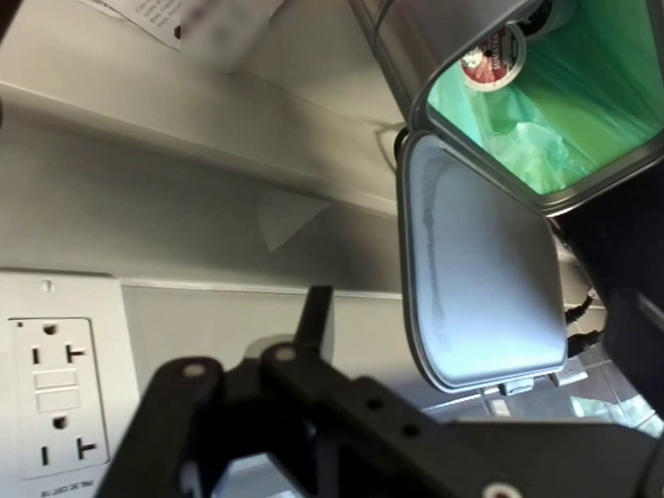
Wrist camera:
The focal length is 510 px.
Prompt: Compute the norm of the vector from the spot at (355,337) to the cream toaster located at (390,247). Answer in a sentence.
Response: I can't spot any cream toaster.

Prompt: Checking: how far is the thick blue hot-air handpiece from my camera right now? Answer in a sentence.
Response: I can't spot any thick blue hot-air handpiece.

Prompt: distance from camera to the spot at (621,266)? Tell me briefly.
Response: About 17.4in from the camera.

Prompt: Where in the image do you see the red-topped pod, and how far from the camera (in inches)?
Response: (494,59), 13.6in

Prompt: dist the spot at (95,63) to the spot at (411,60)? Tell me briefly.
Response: Roughly 8.4in.

